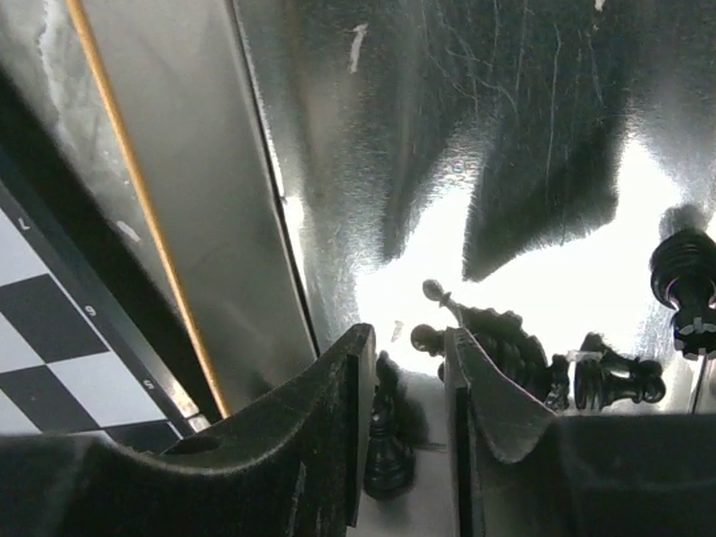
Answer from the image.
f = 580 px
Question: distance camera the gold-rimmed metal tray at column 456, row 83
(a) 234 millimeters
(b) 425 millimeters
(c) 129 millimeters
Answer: c

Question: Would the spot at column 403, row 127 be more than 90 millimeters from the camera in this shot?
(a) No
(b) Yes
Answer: b

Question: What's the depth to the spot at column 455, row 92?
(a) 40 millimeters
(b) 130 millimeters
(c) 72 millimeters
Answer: b

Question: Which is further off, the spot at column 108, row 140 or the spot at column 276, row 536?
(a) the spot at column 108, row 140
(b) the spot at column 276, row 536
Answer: a

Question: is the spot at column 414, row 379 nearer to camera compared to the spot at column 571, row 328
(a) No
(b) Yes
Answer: a

